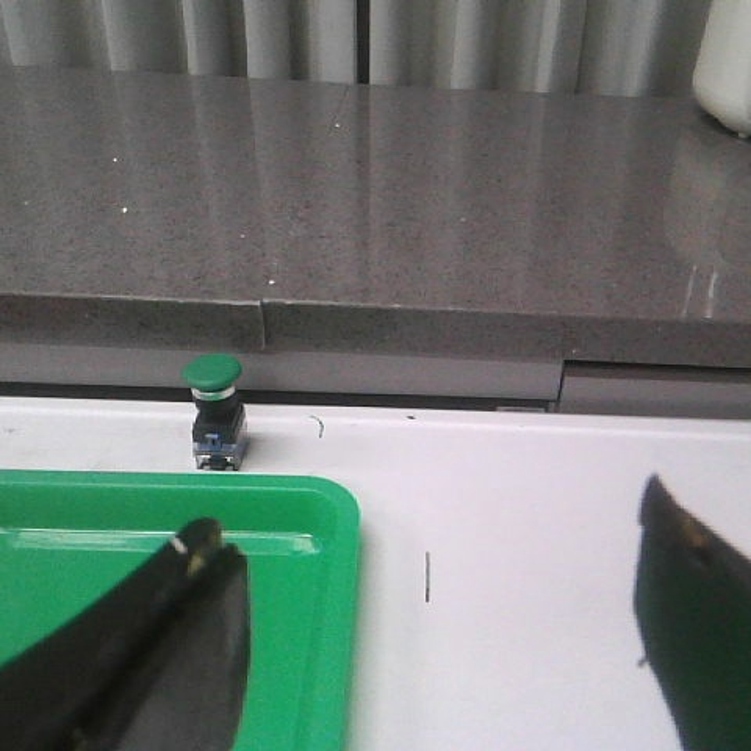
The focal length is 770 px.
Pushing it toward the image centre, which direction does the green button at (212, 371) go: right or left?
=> right
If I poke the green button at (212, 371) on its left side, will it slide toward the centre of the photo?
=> yes
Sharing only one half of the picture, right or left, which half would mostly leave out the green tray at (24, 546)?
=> right
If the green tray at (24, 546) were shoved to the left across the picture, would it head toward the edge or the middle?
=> the edge
